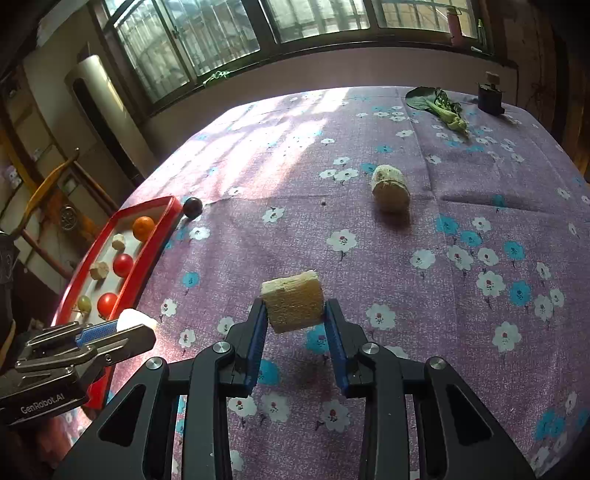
What's the camera's distance to the purple flowered cloth at x=368, y=147? (Unit: centimeters) A rough figure will do.
26 cm
What's the camera's distance to the leafy green vegetable at x=440, y=105? (Unit: centimeters) A rough figure will do.
27 cm
What's the camera's distance to the surface at x=295, y=117? (Unit: centimeters) A rough figure will do.
41 cm
What's the camera's distance to the surface at x=256, y=186? (Unit: centimeters) A rough figure will do.
28 cm
What's the camera's distance to the surface at x=348, y=126? (Unit: centimeters) A rough figure will do.
32 cm
What's the camera's distance to the surface at x=412, y=185? (Unit: centimeters) A rough figure will do.
20 cm
